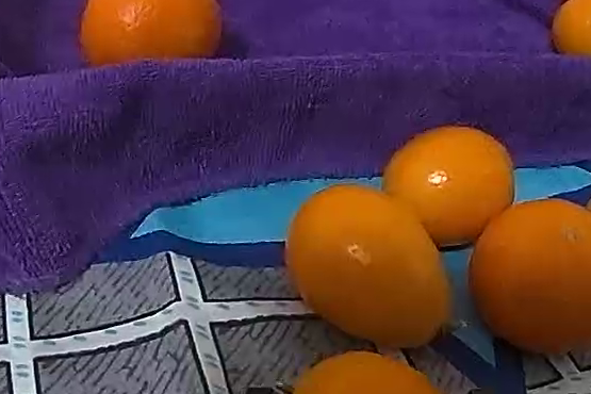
What's the grasp width for the large orange at (359, 258)?
1: 1.6 centimeters 2: 1.0 centimeters 3: 4.1 centimeters 4: 2.5 centimeters
3
The large orange at (359, 258) — depth?
1: 8.4 centimeters 2: 5.2 centimeters 3: 13.6 centimeters 4: 3.2 centimeters
3
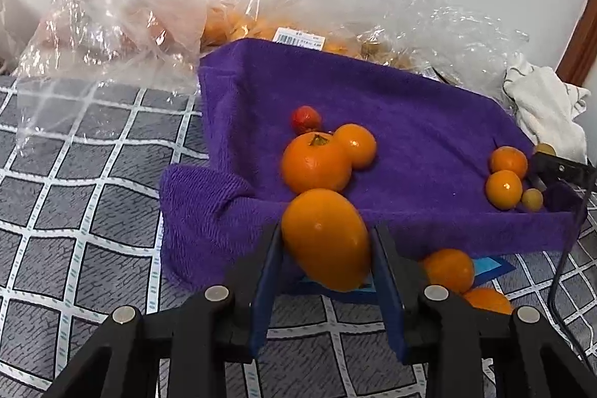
What's the grasp width for the large oval orange fruit at (323, 229)?
1: 2.8 centimeters 2: 5.3 centimeters
1
The purple towel — depth?
1: 14.7 centimeters 2: 128.3 centimeters 3: 62.3 centimeters 4: 30.2 centimeters
4
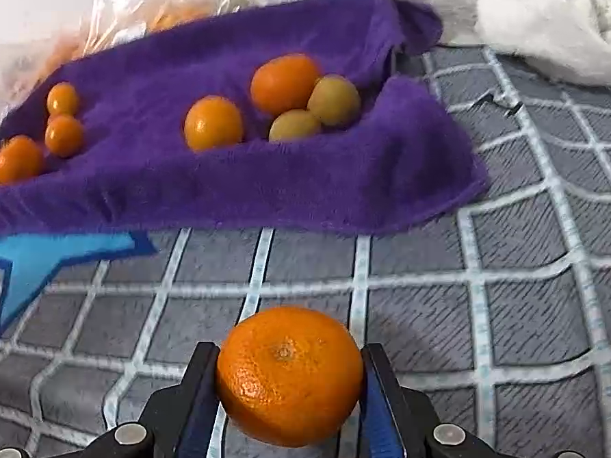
What's the grasp width for the larger orange at (290, 369)?
1: 22.4 centimeters 2: 12.3 centimeters 3: 6.8 centimeters 4: 3.8 centimeters
4
The white towel — depth?
1: 25.4 centimeters 2: 17.5 centimeters
2
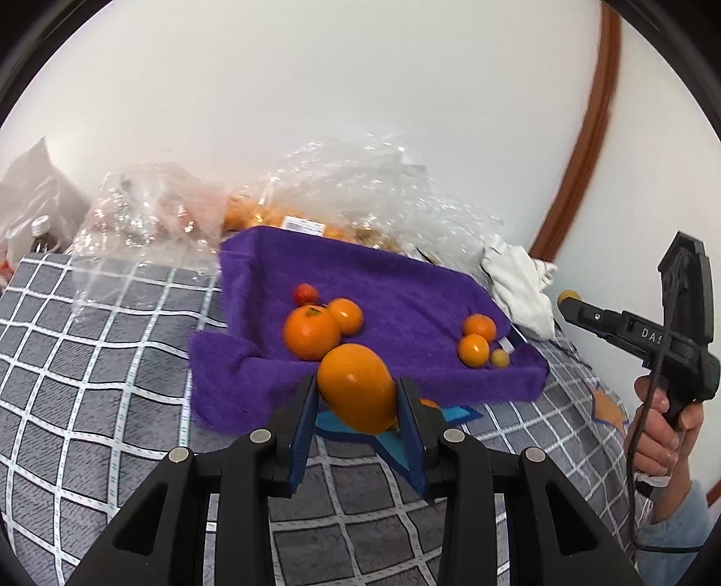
The large oval orange fruit at (356, 385) — depth?
1: 10.6 centimeters 2: 85.4 centimeters 3: 21.2 centimeters 4: 42.6 centimeters
1
